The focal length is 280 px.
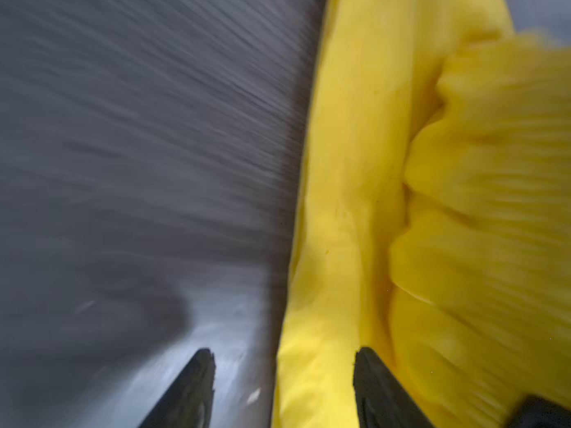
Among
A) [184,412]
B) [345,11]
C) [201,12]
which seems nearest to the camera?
[184,412]

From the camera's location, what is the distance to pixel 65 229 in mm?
80

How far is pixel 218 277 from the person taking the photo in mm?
110

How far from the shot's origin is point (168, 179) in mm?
94

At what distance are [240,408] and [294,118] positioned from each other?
124 millimetres

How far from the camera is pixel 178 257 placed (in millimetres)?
100

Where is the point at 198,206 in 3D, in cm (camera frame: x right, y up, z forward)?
(-3.2, 0.3, 10.2)

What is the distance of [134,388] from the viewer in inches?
3.86

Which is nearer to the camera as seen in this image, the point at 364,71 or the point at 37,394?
the point at 37,394

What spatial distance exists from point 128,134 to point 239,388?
0.11 m

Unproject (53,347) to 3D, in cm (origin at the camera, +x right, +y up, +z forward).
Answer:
(-7.0, -3.8, 8.3)

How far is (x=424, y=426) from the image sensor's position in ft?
0.21

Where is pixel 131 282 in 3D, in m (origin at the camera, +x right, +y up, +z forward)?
(-0.052, -0.021, 0.093)

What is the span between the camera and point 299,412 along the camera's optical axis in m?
0.12

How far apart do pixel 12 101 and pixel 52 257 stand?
0.133ft

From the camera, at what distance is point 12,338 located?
77mm

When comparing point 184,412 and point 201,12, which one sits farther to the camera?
point 201,12

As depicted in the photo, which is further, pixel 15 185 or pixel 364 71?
pixel 364 71

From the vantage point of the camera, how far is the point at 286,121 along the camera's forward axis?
116mm

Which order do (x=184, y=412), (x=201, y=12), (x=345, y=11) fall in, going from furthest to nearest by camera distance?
(x=345, y=11) > (x=201, y=12) > (x=184, y=412)

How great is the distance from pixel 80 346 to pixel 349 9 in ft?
0.50

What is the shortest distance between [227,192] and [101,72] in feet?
0.17

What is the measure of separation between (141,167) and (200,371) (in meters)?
0.06
